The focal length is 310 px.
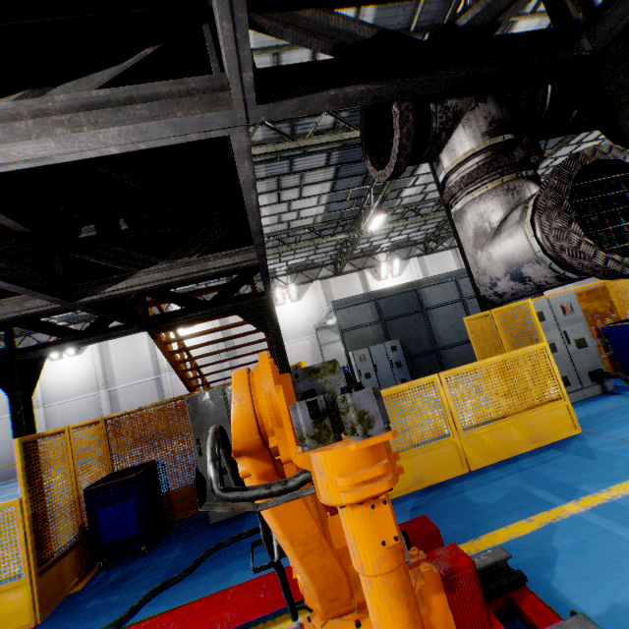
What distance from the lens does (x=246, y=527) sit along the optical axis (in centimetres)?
492

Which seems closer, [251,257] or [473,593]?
[473,593]

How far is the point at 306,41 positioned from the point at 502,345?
20.7 feet

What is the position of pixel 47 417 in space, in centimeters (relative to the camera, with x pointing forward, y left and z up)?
(2056, 1745, -671)

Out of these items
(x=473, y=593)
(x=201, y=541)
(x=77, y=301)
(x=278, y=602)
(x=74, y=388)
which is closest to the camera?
(x=473, y=593)

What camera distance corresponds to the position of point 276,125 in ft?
30.6

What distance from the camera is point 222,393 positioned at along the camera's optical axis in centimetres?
576

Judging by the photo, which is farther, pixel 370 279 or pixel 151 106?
pixel 370 279

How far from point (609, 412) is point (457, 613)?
220 inches

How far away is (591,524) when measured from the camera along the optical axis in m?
3.02

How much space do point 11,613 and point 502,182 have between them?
6875mm

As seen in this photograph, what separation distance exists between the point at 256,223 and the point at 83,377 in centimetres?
2447

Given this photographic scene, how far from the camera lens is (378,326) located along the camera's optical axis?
13906mm

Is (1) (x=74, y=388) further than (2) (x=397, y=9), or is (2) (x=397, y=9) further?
(1) (x=74, y=388)

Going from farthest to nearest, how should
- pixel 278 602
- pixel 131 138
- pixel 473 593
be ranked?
pixel 278 602
pixel 473 593
pixel 131 138

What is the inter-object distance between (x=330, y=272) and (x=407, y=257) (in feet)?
20.9

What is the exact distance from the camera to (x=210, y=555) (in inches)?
172

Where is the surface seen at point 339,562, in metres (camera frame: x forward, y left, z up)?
(1.43, -0.11, -1.13)

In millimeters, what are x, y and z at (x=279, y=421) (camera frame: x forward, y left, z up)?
(1059, 117, -359)

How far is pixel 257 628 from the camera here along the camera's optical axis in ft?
9.43

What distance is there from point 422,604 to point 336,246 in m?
19.9

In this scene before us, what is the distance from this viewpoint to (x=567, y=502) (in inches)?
135

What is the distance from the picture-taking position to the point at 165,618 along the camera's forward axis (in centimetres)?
241
